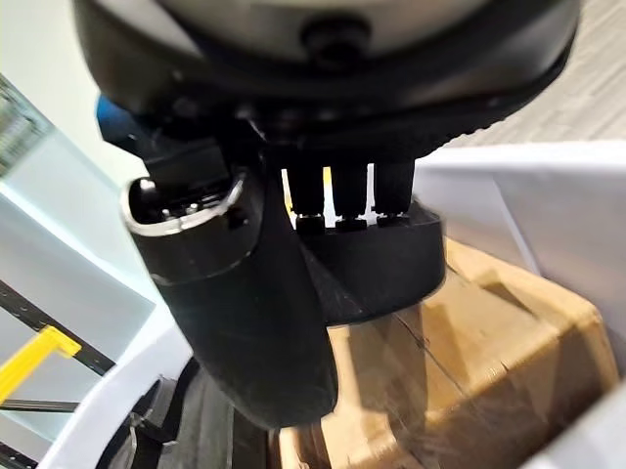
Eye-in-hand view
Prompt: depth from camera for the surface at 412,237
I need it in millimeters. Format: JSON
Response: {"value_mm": 92}

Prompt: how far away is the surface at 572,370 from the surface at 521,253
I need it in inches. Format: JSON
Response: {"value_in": 2.9}

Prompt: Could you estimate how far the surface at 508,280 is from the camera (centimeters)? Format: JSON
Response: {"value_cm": 21.1}

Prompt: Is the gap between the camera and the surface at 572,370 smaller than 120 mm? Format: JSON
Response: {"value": false}

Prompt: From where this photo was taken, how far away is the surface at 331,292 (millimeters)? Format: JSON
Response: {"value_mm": 84}

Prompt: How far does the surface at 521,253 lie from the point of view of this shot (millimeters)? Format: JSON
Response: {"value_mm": 201}

